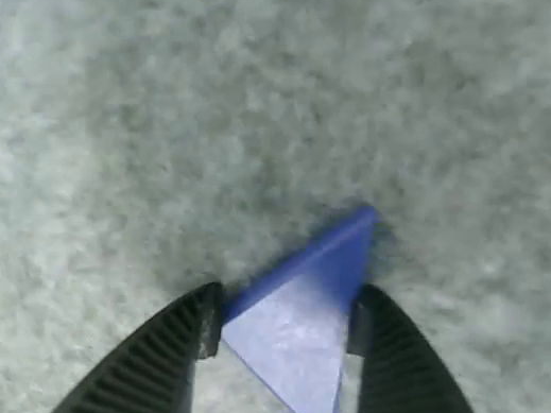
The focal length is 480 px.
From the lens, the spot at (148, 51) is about 10 centimetres away.
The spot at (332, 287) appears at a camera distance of 11 centimetres.
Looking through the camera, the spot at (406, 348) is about 10 centimetres away.
